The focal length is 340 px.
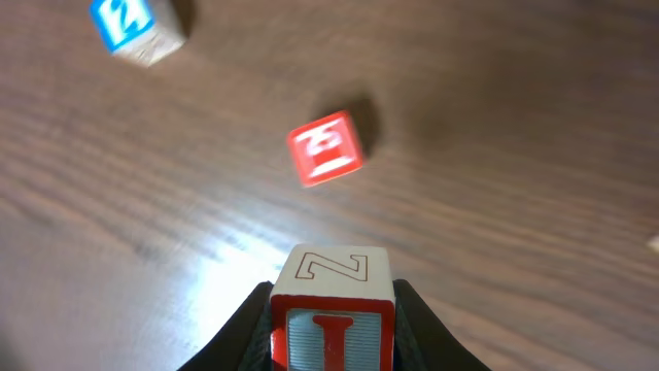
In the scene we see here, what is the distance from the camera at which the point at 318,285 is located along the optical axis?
0.08 meters

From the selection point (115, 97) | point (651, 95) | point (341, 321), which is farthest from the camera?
point (115, 97)

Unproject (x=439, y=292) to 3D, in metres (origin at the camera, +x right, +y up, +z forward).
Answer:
(0.066, -0.063, 0.195)

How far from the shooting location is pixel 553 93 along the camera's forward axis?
0.579ft

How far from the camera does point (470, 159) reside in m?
0.19

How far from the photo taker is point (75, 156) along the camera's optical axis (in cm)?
22.1

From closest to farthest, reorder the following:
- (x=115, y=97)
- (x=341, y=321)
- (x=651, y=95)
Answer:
(x=341, y=321) < (x=651, y=95) < (x=115, y=97)

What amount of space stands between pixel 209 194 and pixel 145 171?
46 mm

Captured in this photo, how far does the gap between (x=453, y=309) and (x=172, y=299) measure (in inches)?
7.05

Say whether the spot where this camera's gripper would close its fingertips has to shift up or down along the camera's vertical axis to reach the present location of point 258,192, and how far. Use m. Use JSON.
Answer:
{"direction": "up", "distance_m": 0.030}

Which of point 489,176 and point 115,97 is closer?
point 489,176

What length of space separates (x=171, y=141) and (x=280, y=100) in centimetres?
7.5

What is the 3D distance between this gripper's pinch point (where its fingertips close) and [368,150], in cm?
11.5

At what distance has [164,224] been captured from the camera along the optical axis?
8.53 inches

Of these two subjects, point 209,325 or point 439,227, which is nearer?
point 439,227

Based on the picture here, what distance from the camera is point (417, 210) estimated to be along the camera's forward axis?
19.3cm

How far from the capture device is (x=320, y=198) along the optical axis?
20.0 cm

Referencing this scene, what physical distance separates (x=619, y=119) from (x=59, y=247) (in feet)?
1.16

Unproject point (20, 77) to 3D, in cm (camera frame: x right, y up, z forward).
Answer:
(-20.5, 7.1, 22.1)

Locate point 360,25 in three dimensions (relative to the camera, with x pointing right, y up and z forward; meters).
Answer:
(0.019, 0.089, 0.187)

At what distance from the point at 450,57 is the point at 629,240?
138 millimetres

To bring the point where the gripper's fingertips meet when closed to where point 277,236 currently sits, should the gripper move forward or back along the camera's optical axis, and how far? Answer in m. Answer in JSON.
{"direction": "forward", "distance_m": 0.111}

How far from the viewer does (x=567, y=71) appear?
0.573 ft

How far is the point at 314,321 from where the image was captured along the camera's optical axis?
0.08 metres

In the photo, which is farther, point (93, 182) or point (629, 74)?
point (93, 182)

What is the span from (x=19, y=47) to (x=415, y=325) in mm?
293

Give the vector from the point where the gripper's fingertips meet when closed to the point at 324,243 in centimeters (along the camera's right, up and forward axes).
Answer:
(-0.1, -0.1, 10.8)
